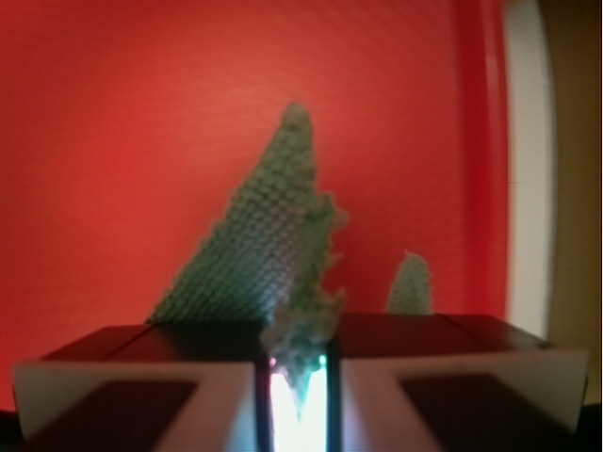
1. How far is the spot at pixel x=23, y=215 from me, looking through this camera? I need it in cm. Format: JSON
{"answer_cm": 14.3}
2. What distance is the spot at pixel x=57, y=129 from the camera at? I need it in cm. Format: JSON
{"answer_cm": 13.6}
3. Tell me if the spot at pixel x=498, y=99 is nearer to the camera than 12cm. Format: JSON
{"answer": false}
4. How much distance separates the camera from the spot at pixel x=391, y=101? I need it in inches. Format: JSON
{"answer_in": 5.9}
